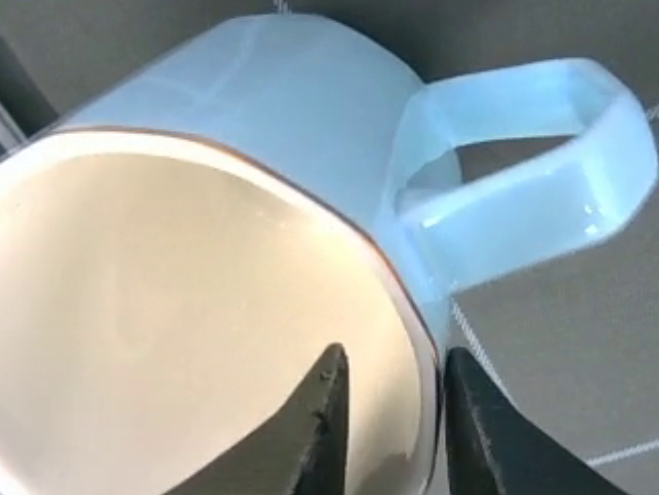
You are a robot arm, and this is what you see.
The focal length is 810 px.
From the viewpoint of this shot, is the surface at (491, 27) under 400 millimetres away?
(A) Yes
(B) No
A
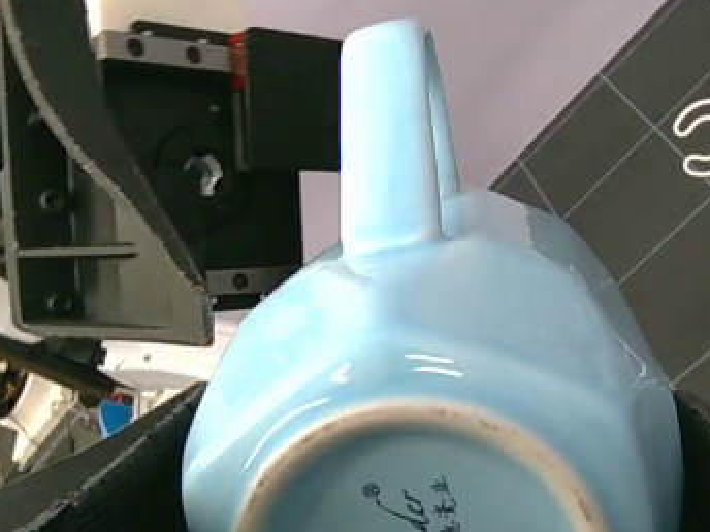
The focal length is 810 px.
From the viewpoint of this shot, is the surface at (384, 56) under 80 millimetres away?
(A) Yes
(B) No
B
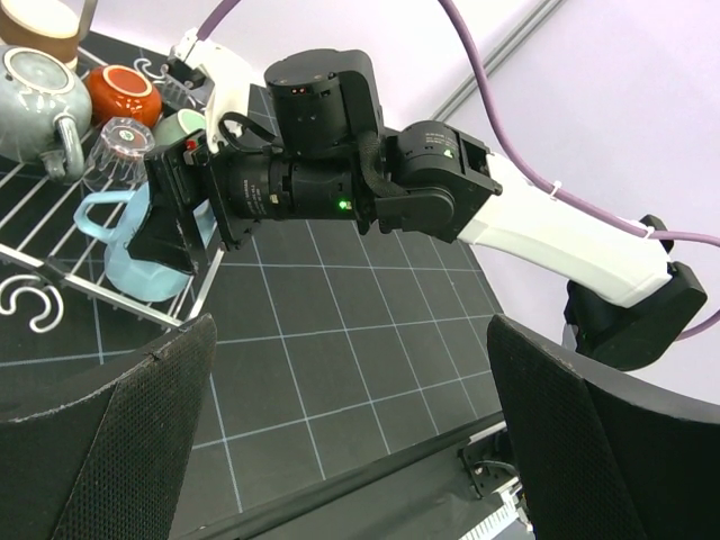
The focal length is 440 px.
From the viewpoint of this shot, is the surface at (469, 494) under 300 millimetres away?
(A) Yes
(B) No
B
